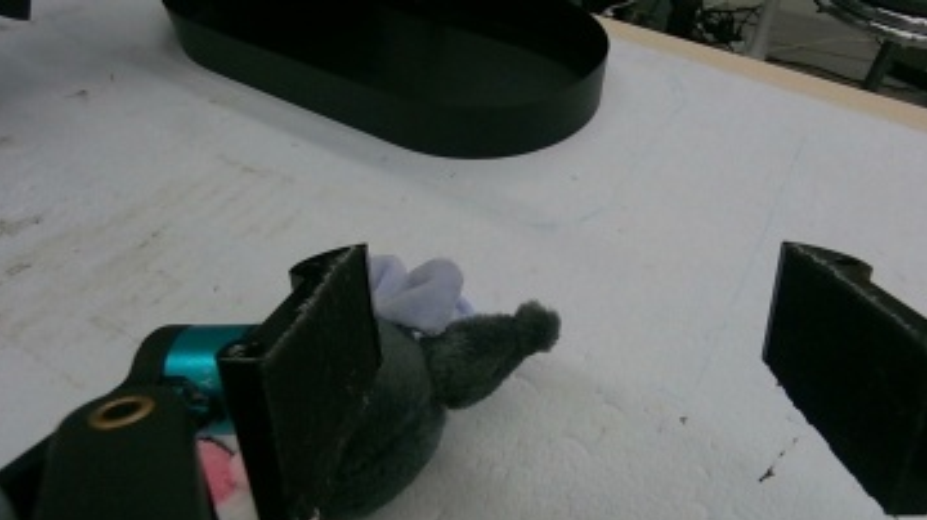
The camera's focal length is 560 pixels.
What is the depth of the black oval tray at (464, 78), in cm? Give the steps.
Real span ≈ 21.5 cm
Opposite edges: (233, 78), (601, 78)
Span in the image = 601 − 233 = 368 px
Depth = focal length × real span / span in the image = 560 × 21.5 / 368 = 32.7 cm
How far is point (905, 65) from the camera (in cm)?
174.1
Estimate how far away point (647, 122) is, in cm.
31.9
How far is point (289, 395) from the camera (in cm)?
7.4
